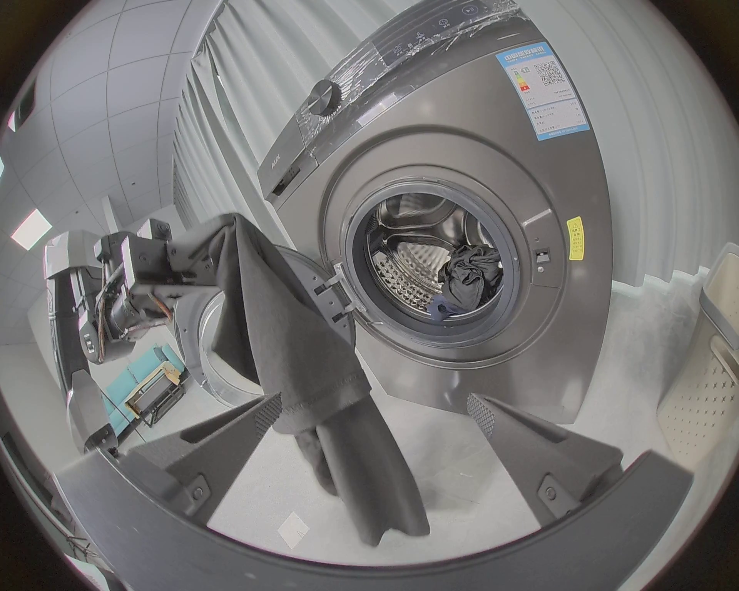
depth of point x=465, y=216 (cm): 48.7
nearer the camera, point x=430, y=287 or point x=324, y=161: point x=324, y=161
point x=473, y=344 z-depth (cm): 35.4
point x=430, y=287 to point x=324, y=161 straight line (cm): 44.7
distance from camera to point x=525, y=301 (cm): 25.6
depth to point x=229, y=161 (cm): 108.8
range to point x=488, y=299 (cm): 43.1
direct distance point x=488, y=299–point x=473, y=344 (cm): 13.8
